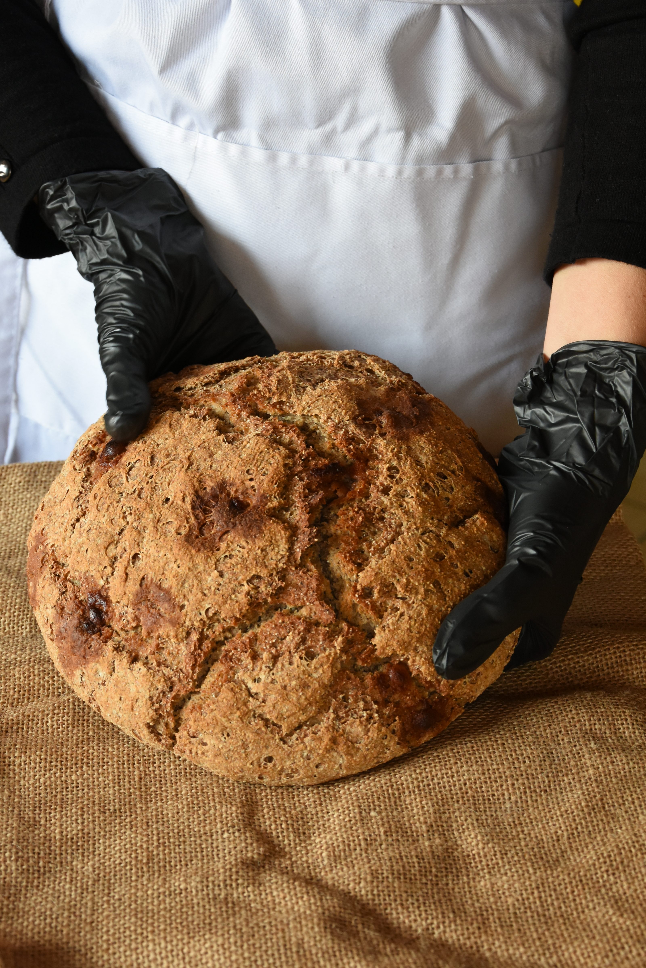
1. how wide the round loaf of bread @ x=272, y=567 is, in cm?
26.4 cm
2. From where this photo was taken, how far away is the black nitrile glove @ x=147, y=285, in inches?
26.7 in
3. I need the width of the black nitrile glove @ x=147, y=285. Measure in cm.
8.3 cm
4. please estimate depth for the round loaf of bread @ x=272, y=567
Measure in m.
0.548 m
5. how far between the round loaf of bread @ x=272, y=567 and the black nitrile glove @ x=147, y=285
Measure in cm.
23.7 cm
